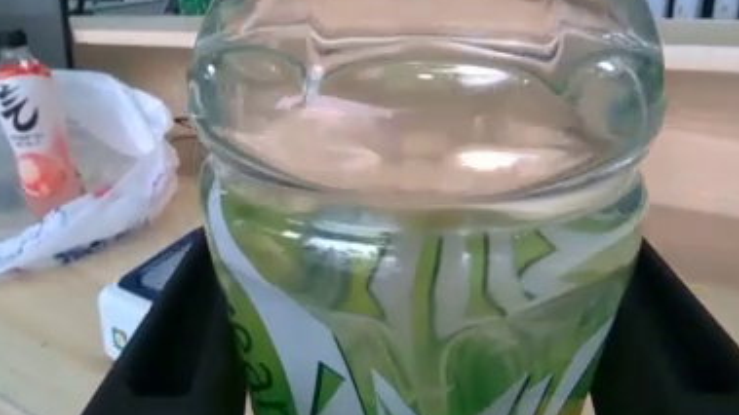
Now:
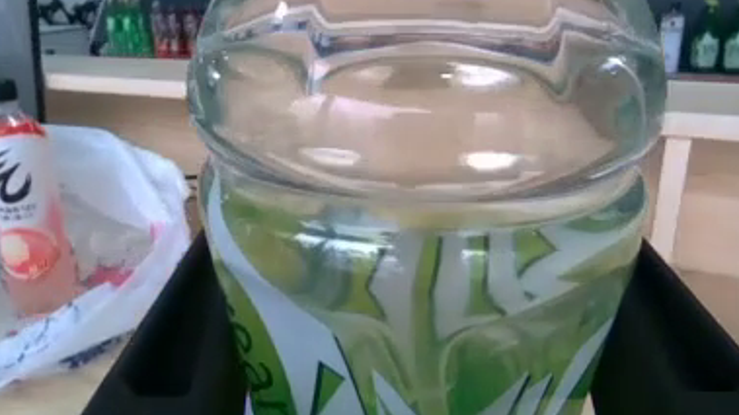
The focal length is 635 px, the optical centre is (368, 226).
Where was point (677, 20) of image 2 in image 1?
out of view
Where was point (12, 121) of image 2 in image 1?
[23, 64]
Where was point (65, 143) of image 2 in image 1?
[73, 84]
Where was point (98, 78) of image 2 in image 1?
[115, 32]
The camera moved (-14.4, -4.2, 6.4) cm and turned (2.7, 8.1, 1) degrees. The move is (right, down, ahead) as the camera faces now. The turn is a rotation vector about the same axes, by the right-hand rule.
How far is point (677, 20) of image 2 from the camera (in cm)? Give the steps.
Same point in image 1: out of view, so can't triangulate
Estimated depth ≈ 175.3 cm
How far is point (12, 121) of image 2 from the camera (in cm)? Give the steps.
Same point in image 1: (23, 64)
Lens distortion: small
Without the rotation = (23, 64) rotated by (-2.7, -8.1, -1) degrees = (-102, 89)
Shift in x = -102 - 12 = -114 px
Pixels from centre = -102 - 368 = -470 px
Depth = (focal length * move right - pixels from centre * move ahead) / shift = (635 * (-14.4) - (-470) * 6.4) / (-114) = (-9144 - (-3008)) / (-114) = -6136 / (-114) = 53.8 cm
